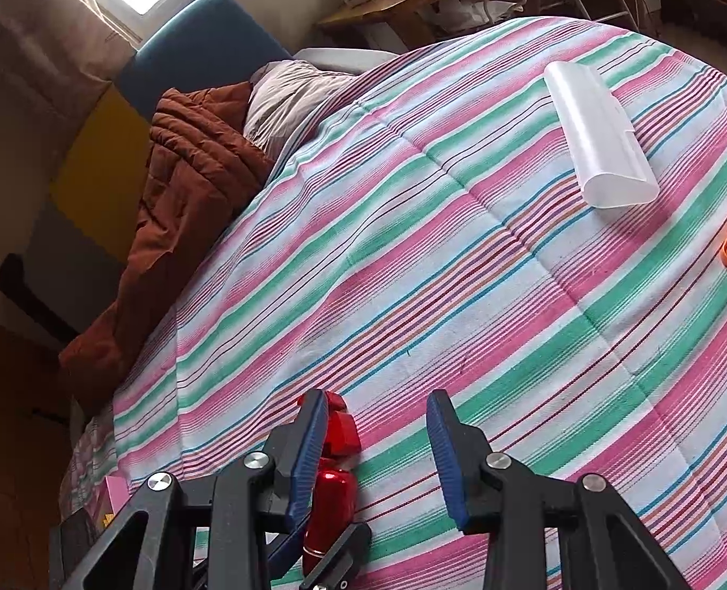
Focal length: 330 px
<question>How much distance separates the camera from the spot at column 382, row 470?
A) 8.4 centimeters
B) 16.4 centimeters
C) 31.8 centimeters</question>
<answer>B</answer>
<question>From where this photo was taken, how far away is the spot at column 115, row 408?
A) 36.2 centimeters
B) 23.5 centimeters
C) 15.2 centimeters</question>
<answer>A</answer>
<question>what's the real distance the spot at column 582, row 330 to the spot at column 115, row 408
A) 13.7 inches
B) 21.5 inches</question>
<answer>B</answer>
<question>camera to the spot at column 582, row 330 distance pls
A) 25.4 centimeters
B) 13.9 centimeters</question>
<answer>B</answer>
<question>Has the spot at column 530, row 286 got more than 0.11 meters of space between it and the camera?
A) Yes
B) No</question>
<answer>A</answer>
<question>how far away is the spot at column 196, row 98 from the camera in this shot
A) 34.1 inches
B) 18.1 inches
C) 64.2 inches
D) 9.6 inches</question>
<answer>B</answer>
